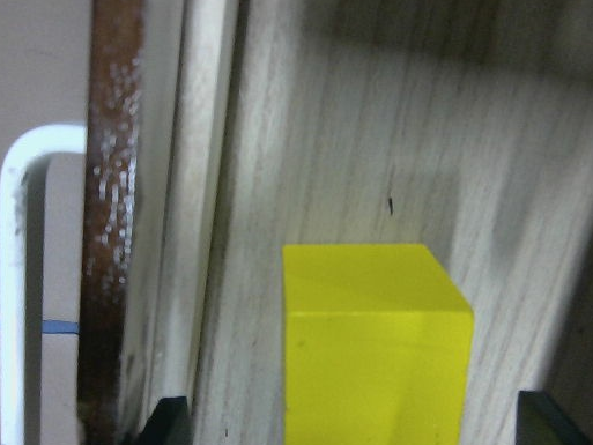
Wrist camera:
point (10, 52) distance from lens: 28 centimeters
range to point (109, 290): 11 centimeters
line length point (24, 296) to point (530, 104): 16 centimeters
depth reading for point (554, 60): 16 centimeters
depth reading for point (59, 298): 33 centimeters
